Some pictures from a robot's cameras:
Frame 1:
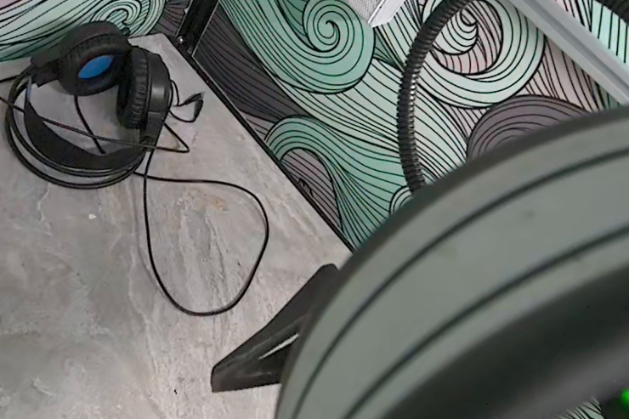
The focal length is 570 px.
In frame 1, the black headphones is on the left.
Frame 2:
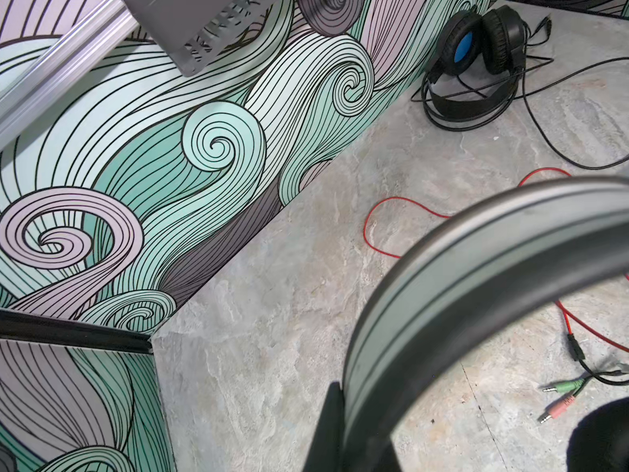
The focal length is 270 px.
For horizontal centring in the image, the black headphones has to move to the left.
